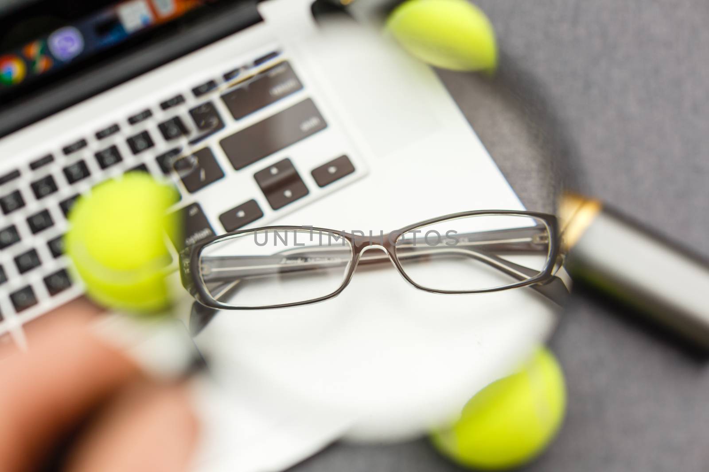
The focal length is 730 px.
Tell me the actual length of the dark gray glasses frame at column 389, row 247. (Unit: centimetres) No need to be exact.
16 cm
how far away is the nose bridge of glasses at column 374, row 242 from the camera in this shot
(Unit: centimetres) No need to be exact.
30 cm
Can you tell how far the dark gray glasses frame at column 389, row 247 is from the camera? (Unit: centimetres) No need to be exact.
30 cm
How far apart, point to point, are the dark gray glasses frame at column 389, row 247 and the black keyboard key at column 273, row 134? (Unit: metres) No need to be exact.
0.07 m
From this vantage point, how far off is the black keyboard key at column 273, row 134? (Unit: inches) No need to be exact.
11 in
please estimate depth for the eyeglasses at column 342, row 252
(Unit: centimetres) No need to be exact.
30 cm
